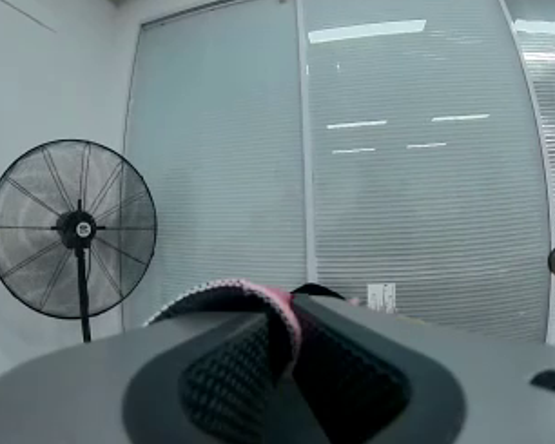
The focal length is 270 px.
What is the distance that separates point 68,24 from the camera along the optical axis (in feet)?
3.391

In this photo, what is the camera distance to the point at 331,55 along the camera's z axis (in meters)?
1.092

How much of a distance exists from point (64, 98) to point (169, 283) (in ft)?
3.629

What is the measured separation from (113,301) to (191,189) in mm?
619

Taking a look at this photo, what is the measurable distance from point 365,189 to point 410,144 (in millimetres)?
272

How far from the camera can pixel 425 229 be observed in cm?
104.1

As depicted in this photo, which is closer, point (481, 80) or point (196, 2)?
point (481, 80)

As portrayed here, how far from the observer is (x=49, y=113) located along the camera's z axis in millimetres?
1047

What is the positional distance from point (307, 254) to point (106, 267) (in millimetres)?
886

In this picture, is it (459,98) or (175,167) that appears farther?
(175,167)

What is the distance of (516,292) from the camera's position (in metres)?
0.952

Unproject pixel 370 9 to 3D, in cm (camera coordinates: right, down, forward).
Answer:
(45.9, -100.2, 102.8)

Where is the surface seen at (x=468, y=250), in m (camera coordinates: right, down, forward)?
(0.774, 0.143, 0.999)

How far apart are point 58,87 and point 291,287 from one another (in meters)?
1.509

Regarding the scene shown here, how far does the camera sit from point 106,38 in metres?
1.309

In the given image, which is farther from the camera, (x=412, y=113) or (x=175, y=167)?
(x=175, y=167)

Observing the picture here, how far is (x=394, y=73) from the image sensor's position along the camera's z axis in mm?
1030

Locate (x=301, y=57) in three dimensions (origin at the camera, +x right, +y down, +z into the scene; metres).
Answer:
(0.116, -0.764, 1.121)

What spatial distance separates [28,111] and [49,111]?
118mm

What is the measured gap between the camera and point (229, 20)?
1.201m

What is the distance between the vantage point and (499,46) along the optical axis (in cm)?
89.2
